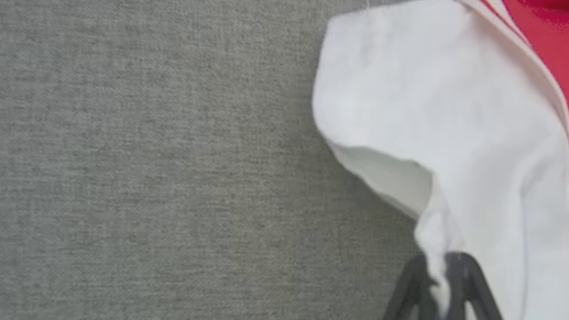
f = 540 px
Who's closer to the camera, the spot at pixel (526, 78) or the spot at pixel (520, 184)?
The spot at pixel (520, 184) is closer.
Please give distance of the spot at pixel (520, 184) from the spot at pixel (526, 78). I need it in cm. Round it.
approx 4 cm
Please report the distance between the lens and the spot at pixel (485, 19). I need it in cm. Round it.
It's about 18 cm away.
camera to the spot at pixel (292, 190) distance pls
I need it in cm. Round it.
Around 17 cm.
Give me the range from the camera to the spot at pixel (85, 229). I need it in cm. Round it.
About 17 cm.
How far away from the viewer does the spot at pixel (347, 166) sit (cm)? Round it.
Roughly 16 cm.
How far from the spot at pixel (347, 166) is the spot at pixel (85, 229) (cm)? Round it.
My estimate is 8 cm.
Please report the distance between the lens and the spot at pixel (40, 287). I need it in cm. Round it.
Roughly 16 cm.
